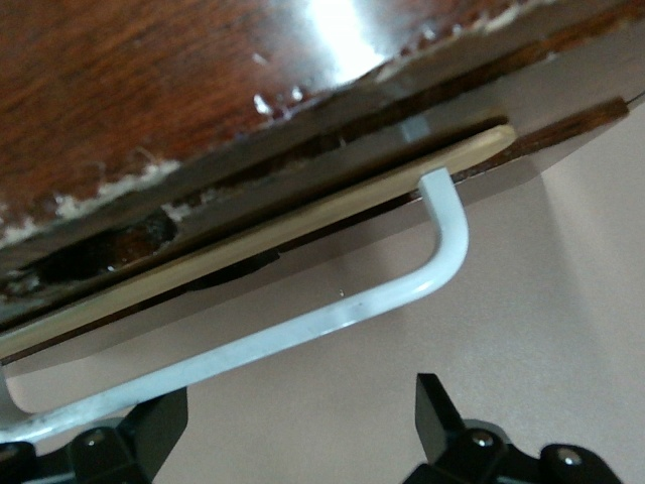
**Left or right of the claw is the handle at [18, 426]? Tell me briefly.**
Left!

